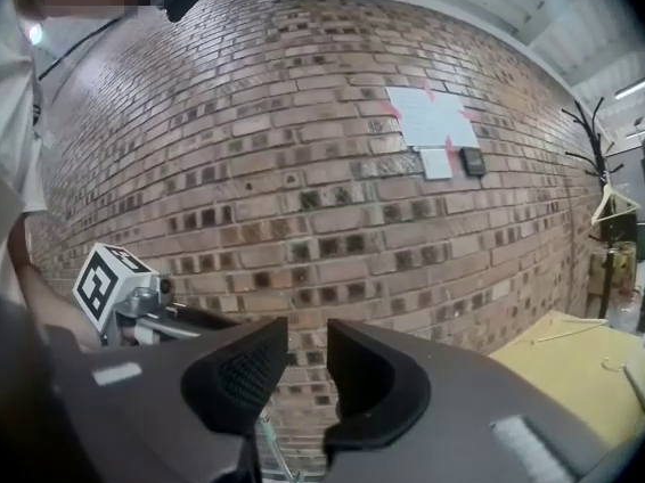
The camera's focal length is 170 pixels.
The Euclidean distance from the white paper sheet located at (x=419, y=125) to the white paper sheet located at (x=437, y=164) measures 13 centimeters.
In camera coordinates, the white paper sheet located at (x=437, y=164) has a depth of 39 centimeters.
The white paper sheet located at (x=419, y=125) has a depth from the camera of 40 centimeters.
